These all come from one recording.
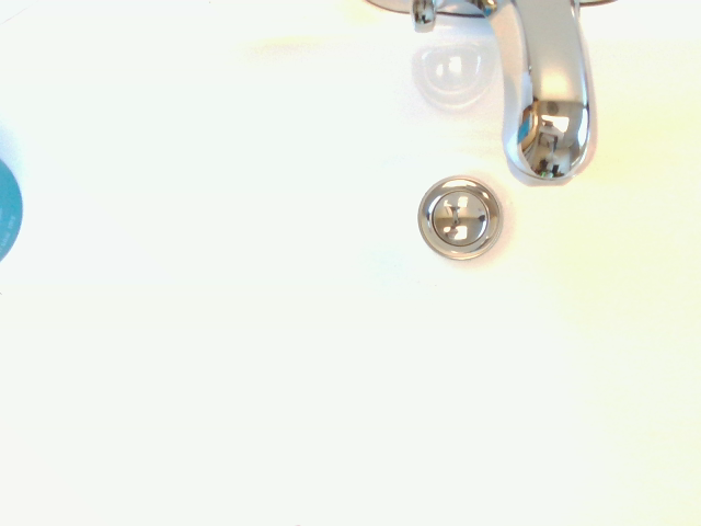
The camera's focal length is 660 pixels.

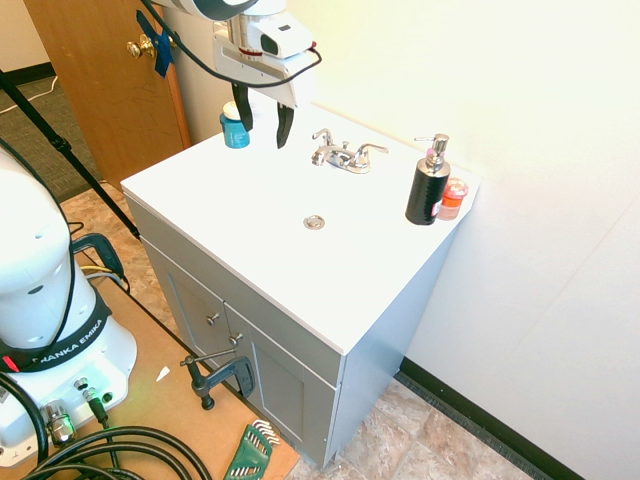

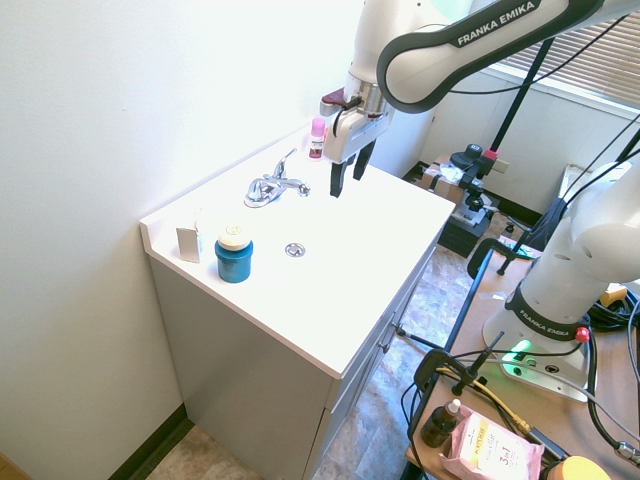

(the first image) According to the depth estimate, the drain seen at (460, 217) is 0.395 metres from the camera.
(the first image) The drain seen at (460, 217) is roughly 0.049 metres across.
